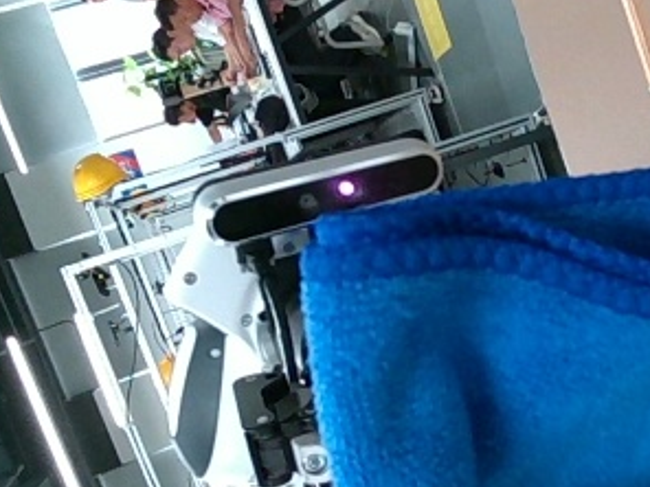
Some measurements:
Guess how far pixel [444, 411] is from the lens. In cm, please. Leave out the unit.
14.1
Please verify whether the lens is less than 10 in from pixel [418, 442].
yes
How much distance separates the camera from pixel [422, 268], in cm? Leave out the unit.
13.9
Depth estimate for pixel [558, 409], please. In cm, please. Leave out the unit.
14.7
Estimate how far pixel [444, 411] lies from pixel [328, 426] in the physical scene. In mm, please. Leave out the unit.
20
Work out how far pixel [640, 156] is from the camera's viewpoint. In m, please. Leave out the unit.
1.025
